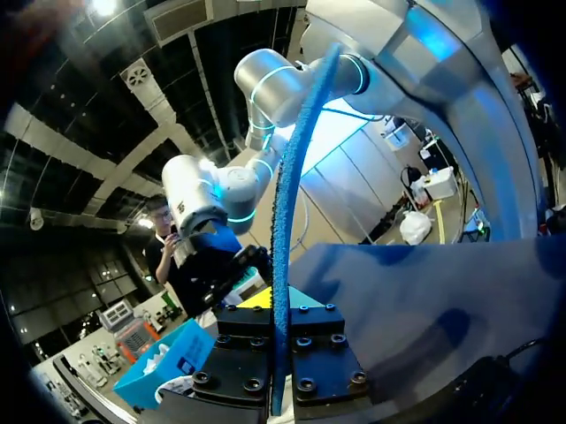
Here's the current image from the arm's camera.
(1) distance camera pixel column 187, row 85
(in feet)
Solution: around 9.9 feet
(2) Give me the range from the camera to pixel column 287, row 351. (in feet)
Solution: around 0.2 feet
(3) Judge whether the insole at column 283, row 256 lies more than 0.17 feet away from the camera. (yes/no)
Solution: yes
(4) how far is it pixel column 206, row 337 to the insole at column 283, row 256
(in feet)
Solution: around 2.3 feet
